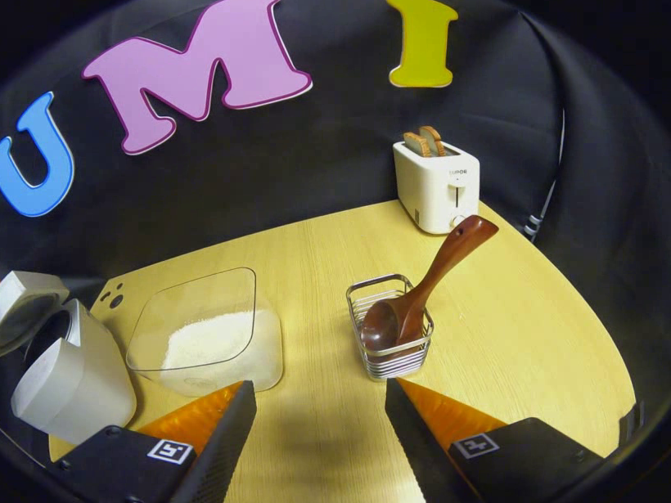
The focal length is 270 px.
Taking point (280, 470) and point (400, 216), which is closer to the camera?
point (280, 470)

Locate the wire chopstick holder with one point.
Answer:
(389, 336)

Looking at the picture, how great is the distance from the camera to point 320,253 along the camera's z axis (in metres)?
0.531

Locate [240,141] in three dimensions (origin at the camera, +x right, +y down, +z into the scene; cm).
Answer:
(-16.9, -24.0, 43.4)

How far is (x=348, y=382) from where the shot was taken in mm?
287

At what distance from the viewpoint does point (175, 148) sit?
387 mm

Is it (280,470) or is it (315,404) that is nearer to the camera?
(280,470)

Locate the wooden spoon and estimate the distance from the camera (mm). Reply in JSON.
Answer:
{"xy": [422, 289], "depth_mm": 232}

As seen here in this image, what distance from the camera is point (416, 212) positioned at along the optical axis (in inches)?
20.27

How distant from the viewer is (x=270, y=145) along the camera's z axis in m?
0.466

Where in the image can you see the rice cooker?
(67,375)

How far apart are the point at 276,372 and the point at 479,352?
0.862 ft

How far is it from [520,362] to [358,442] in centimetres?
22.9

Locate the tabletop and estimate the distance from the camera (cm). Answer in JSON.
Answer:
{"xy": [520, 357], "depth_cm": 25.4}

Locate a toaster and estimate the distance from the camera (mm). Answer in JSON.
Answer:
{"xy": [437, 183], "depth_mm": 424}

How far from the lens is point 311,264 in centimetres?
51.0

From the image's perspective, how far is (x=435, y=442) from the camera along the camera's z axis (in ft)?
0.226

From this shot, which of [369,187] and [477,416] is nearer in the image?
[477,416]

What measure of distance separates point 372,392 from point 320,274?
26.5cm

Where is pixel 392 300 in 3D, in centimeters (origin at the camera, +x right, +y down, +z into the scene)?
(5.9, 5.6, 26.3)

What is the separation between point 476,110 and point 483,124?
1.69 inches

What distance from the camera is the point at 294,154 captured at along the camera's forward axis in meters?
0.500
